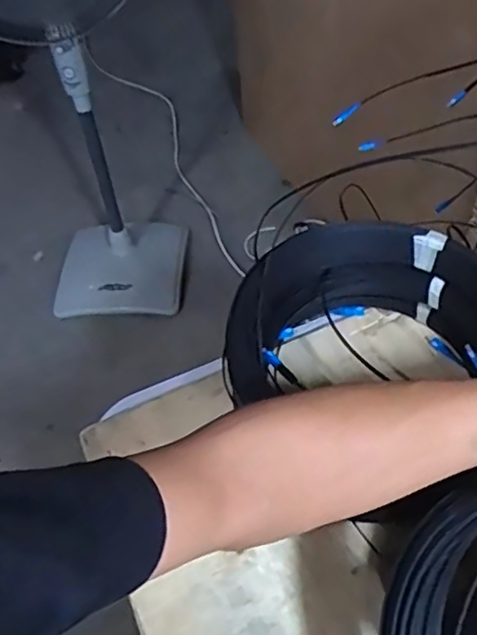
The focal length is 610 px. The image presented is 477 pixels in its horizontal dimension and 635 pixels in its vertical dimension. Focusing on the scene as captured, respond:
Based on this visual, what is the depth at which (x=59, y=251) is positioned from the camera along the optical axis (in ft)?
6.847

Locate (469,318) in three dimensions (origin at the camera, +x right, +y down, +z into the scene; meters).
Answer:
(0.267, 0.001, 0.692)

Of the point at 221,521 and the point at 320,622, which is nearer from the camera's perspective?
the point at 221,521

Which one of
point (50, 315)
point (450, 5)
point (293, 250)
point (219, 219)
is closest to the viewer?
point (293, 250)

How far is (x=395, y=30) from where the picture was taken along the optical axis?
1849 millimetres

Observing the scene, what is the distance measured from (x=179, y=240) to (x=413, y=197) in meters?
0.782

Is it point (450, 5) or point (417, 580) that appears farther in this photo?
point (450, 5)

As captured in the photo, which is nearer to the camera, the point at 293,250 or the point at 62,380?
the point at 293,250

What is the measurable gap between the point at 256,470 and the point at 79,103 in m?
1.428

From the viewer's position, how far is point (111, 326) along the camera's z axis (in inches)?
72.94

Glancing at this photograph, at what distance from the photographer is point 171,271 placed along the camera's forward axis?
1.879 m

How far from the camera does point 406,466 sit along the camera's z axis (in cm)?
36.6

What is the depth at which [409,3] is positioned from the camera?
68.15 inches

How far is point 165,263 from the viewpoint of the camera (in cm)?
189.5

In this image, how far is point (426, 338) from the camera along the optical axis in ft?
2.457

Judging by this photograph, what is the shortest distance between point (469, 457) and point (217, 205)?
75.36 inches

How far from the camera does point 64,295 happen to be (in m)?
1.916

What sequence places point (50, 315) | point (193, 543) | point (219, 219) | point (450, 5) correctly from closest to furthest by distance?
point (193, 543), point (450, 5), point (50, 315), point (219, 219)

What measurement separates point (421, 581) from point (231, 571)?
0.236 meters

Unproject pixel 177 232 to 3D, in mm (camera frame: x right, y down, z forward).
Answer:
(-198, -286, 2046)

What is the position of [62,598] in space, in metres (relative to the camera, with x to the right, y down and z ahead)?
(-0.071, 0.114, 0.261)

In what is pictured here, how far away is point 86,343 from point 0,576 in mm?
1646

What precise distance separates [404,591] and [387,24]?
1.834 meters
